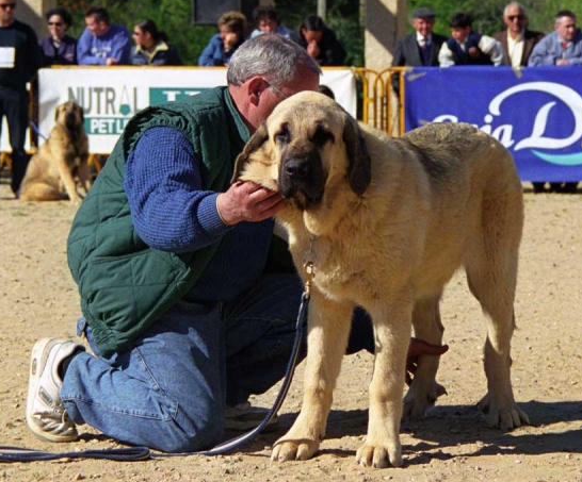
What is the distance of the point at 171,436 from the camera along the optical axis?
4634 millimetres

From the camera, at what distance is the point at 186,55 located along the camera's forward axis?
34.7 meters

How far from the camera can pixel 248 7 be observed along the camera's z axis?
16.6 meters

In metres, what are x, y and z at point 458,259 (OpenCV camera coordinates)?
(0.78, 0.08, 5.16)

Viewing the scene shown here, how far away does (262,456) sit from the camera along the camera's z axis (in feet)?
15.2

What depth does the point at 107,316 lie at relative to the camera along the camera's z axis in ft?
15.7

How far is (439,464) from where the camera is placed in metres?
4.45

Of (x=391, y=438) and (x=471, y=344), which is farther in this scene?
(x=471, y=344)

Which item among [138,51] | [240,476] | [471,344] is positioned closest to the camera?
[240,476]

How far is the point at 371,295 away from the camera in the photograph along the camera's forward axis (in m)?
4.41

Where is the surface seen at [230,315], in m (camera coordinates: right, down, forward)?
(-0.28, 0.34, 5.11)

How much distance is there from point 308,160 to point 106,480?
1.46 meters

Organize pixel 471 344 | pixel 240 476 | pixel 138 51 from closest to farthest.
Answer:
1. pixel 240 476
2. pixel 471 344
3. pixel 138 51

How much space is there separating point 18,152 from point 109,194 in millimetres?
9369

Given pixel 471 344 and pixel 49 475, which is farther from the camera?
pixel 471 344

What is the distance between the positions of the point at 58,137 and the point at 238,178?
379 inches

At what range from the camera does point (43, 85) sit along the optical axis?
14.4 meters

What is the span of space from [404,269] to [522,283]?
4.17 m

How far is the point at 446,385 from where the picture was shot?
5.84 m

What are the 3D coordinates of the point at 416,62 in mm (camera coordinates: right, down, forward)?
(1584, -2264, 14036)

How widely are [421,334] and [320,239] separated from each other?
140 cm

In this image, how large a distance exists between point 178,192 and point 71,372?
105cm

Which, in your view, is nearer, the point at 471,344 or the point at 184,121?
the point at 184,121
